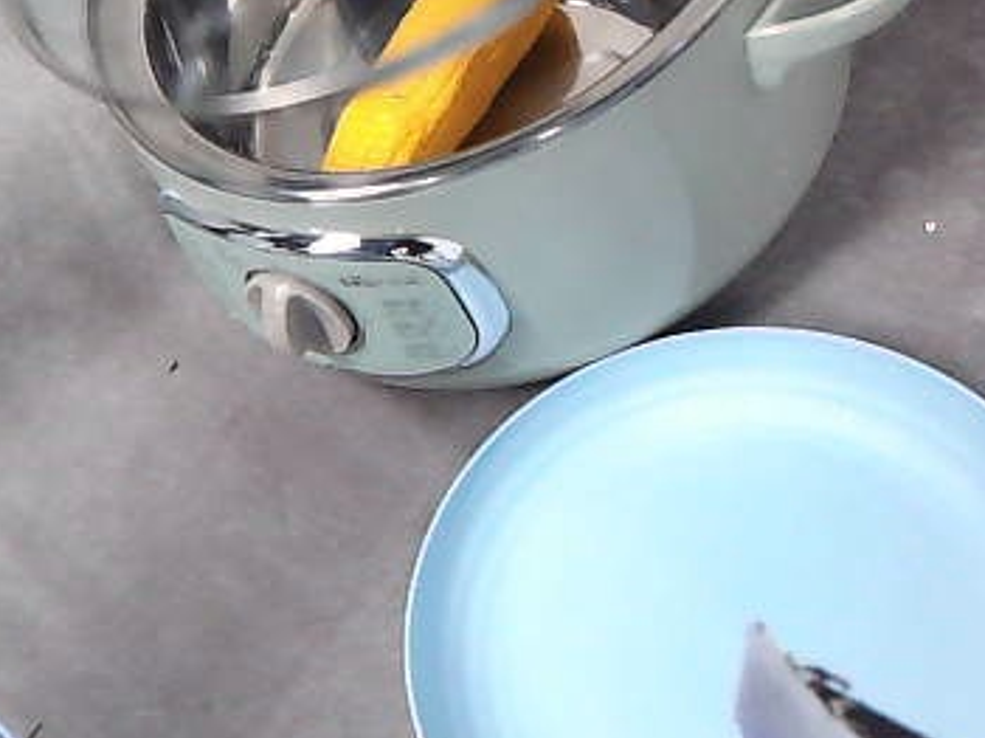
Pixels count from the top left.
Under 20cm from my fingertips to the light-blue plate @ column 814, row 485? No
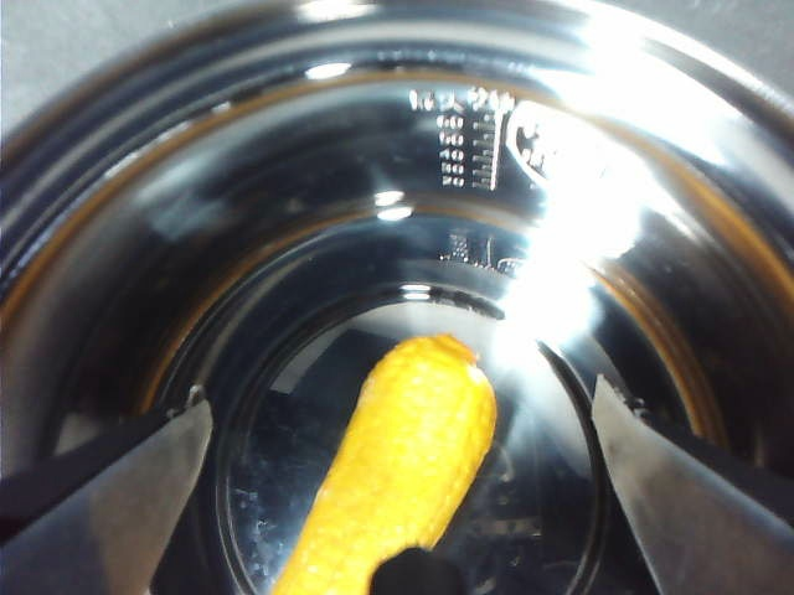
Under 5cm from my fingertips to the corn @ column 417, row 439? Yes
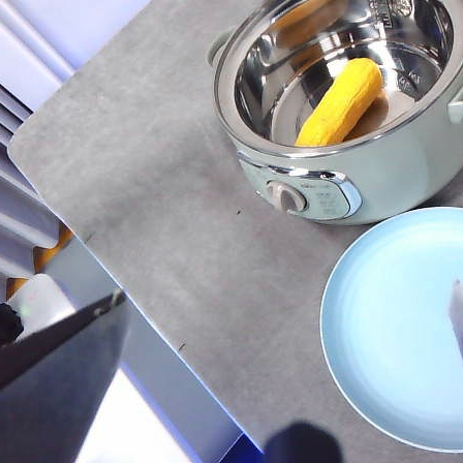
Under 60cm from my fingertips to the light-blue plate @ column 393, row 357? Yes
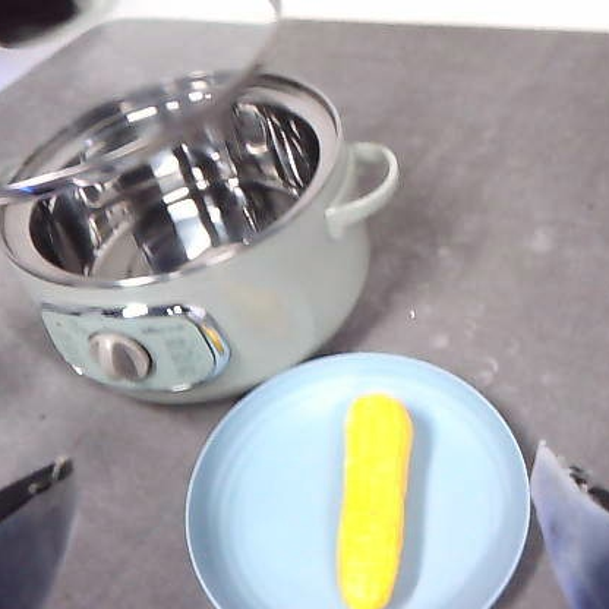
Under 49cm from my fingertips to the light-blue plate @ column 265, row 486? Yes
